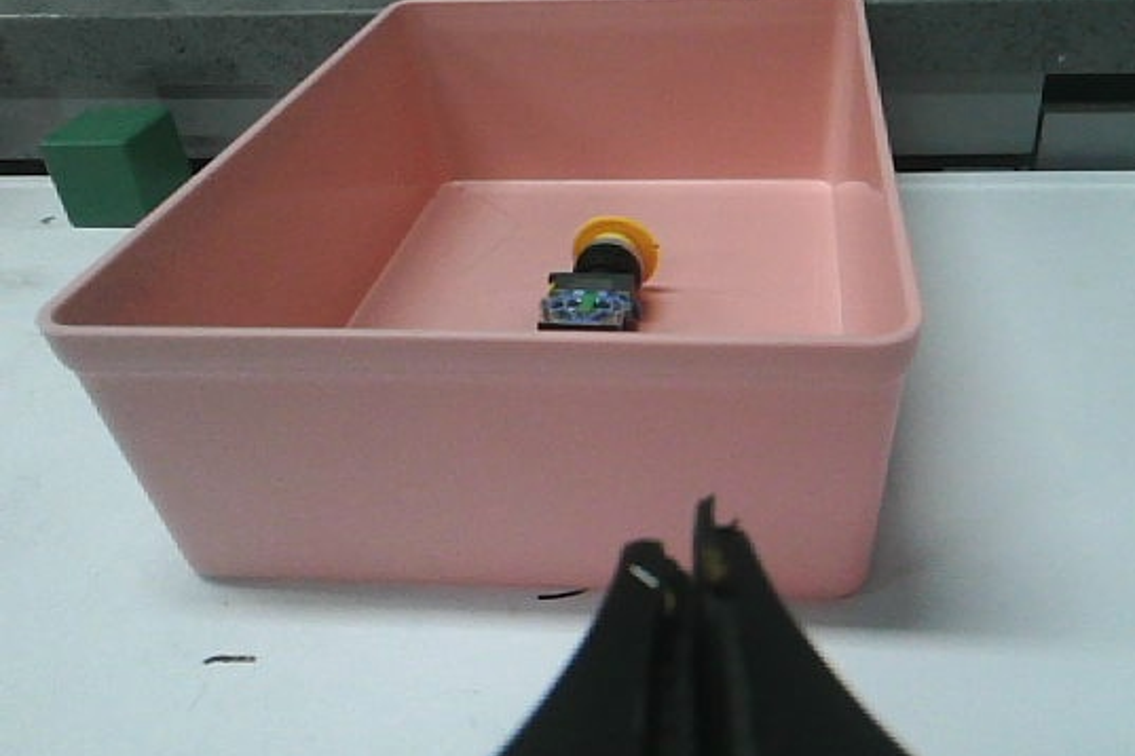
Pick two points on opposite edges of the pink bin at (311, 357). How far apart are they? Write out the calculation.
True size ≈ 24.0 cm
Edge pixels: (62, 293), (916, 293)
Size in the image = 916 - 62 = 854 px
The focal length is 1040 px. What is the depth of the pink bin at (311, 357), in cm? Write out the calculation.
Depth = focal length * true size / size in the image = 1040 * 24.0 / 854 = 29.2 cm
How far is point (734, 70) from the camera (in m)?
0.540
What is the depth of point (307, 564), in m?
0.330
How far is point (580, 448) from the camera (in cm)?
28.9
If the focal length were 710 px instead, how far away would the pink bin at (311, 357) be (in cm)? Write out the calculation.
Depth = focal length * true size / size in the image = 710 * 24.0 / 854 = 20.0 cm
